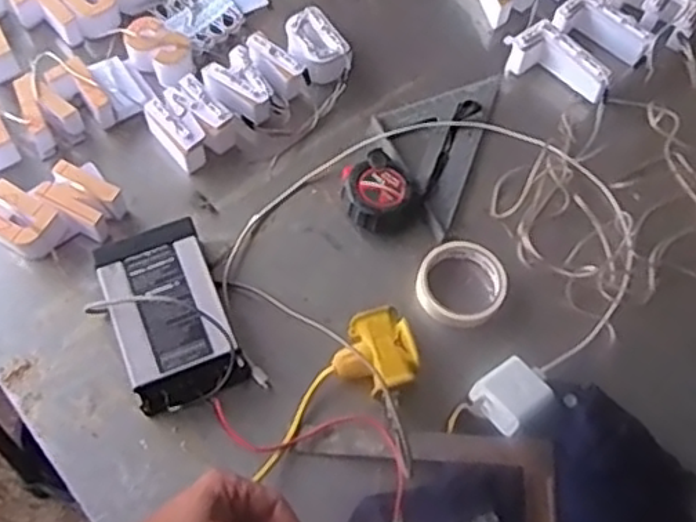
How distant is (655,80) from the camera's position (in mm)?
976

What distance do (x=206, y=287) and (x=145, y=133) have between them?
0.25 m

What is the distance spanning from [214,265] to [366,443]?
251 mm

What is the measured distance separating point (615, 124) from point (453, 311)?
0.31 meters

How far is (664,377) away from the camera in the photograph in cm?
82.4

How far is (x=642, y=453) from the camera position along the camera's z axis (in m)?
0.76

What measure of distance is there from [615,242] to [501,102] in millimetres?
218

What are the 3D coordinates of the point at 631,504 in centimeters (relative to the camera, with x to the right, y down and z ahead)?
(25.2, 21.7, 73.2)

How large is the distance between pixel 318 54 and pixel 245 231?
238mm

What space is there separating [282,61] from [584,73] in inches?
14.12

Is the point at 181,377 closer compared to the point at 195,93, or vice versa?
the point at 181,377

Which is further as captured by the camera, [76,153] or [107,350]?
[76,153]

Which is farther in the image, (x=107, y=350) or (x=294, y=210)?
(x=294, y=210)

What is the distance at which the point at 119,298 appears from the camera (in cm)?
78.0

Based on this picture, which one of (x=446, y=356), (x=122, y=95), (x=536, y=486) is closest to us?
(x=536, y=486)

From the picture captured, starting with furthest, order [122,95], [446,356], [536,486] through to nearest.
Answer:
[122,95], [446,356], [536,486]

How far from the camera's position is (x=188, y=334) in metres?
0.77

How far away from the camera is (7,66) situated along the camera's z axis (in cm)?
93.5

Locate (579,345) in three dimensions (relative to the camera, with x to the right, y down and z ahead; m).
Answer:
(0.238, 0.087, 0.836)

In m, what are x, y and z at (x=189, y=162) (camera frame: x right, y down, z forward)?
(-0.185, -0.115, 0.900)

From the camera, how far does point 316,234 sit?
888 millimetres

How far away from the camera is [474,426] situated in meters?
0.76

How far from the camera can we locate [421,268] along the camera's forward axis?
0.86 m
